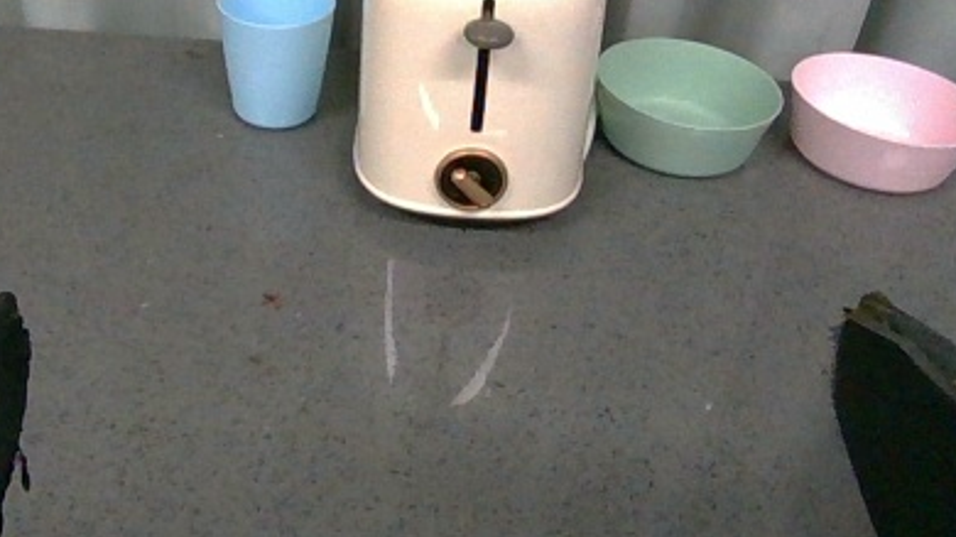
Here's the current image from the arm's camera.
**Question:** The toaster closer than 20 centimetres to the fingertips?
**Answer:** no

